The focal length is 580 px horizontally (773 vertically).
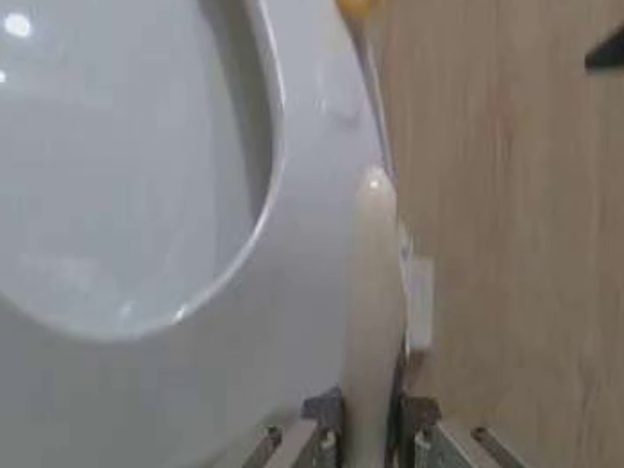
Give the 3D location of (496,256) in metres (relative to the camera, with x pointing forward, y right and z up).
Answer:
(0.664, 0.213, -0.020)

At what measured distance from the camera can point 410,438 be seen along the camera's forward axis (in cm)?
16.6

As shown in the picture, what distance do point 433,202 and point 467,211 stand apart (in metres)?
0.053

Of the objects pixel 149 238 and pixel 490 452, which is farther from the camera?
pixel 149 238

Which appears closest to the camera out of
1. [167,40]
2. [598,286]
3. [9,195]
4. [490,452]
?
[490,452]

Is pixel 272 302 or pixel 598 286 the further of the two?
pixel 598 286

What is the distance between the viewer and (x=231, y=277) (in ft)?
1.088

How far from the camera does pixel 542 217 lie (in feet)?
2.044

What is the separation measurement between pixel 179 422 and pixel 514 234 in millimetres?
449

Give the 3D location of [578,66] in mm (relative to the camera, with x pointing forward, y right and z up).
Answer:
(599, 281, 133)

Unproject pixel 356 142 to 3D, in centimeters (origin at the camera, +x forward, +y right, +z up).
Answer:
(39.6, 3.0, 4.7)

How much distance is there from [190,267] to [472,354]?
0.388 m

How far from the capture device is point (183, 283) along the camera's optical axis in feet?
1.258

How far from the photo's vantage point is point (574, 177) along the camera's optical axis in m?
0.597

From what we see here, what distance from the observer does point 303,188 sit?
0.366 m

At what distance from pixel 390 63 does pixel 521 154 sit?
22.9 centimetres

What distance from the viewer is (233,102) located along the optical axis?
0.418 metres

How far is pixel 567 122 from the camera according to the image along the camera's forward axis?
607 millimetres

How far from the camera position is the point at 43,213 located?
0.356m

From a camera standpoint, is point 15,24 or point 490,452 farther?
point 15,24

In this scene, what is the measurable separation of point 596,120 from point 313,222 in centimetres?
37.1

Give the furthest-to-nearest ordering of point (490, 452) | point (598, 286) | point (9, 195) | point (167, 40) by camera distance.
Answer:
point (598, 286), point (167, 40), point (9, 195), point (490, 452)

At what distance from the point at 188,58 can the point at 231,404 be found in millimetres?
190
